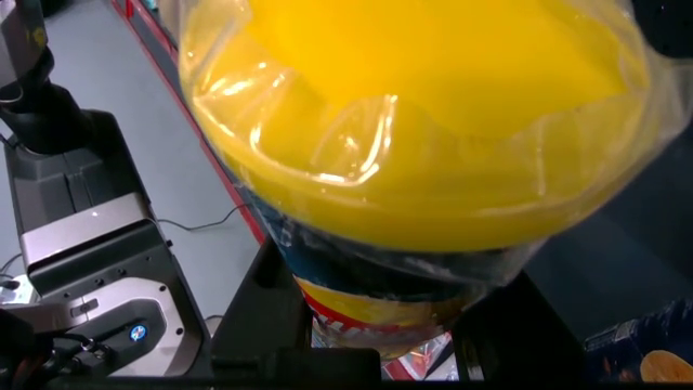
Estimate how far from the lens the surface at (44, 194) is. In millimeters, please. Roughly 477 mm from the viewpoint.
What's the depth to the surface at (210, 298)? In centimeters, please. Around 120.8 cm.
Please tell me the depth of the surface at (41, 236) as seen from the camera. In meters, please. Its depth is about 0.445 m.
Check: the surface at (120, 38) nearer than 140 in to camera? Yes.
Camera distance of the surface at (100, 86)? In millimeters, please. 1758 mm, roughly.
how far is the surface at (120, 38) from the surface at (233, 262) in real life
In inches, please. I get 60.3 in.
